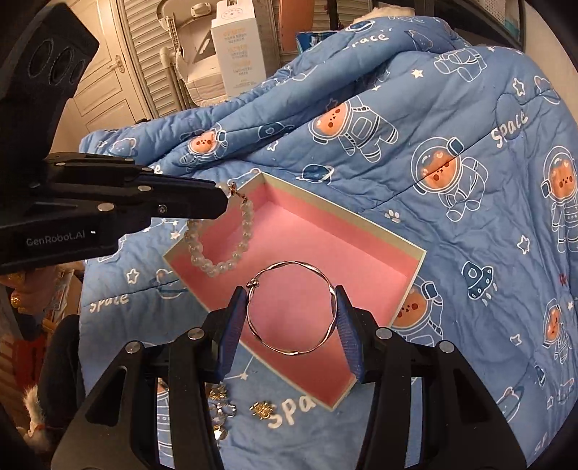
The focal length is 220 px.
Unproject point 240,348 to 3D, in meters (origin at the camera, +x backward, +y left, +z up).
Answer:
(-0.182, 0.044, -0.106)

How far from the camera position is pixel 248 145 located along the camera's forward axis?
1.065 ft

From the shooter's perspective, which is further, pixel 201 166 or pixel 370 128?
pixel 201 166

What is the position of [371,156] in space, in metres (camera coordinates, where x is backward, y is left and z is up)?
(-0.248, -0.101, 0.094)

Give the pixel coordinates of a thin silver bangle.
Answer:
[332, 293]

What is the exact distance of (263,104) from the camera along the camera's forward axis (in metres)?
0.278

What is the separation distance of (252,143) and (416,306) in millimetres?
309

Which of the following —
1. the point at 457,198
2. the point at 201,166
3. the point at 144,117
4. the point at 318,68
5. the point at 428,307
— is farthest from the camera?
the point at 144,117

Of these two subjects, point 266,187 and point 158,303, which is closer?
point 158,303

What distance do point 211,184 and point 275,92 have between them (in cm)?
22.5

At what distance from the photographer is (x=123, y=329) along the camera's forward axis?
0.617ft

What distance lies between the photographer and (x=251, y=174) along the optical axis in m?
0.323

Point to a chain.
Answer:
[220, 401]

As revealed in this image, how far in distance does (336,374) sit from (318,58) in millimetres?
449

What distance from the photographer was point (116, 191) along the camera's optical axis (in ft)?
0.227

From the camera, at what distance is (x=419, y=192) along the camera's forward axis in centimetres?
23.2

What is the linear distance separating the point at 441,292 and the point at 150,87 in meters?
1.647

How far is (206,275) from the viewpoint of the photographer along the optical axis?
23.3 centimetres

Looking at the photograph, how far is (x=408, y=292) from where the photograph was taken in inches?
5.85
